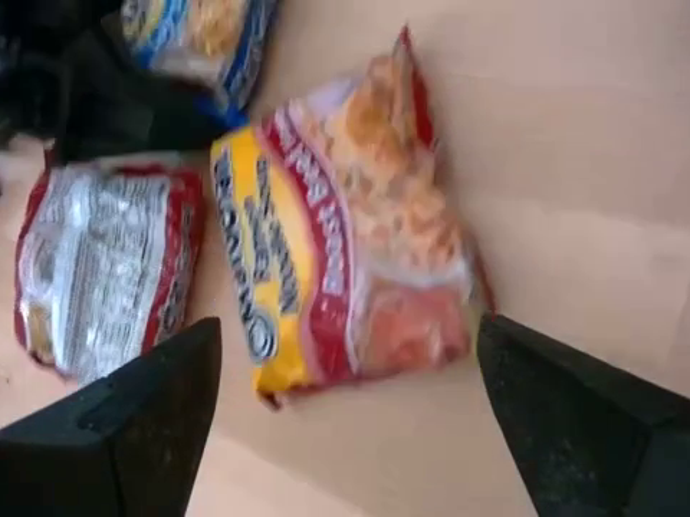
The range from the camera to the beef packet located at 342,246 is 16.9 cm.
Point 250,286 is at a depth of 18.7 cm.
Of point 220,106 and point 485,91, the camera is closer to point 485,91.
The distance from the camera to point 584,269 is 17.3 cm.
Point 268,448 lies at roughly 21.6 cm from the camera.
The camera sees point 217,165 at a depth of 20.8 cm.
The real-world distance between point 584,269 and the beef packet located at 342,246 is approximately 8.7 cm.
